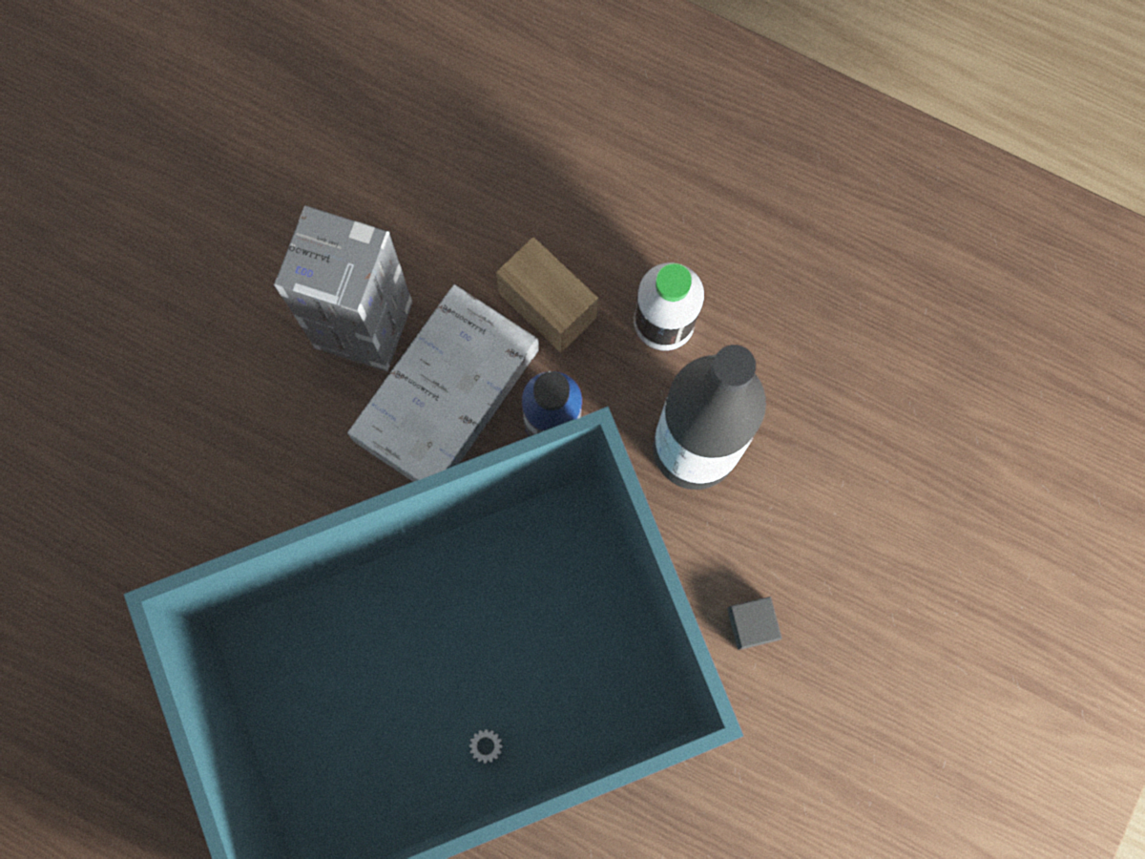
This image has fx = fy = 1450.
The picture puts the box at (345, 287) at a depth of one hundred thirteen centimetres.
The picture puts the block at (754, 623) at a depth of one hundred twenty-five centimetres.
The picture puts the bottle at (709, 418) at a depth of one hundred eight centimetres.
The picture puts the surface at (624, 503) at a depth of one hundred thirteen centimetres.
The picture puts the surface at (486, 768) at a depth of one hundred twenty-four centimetres.
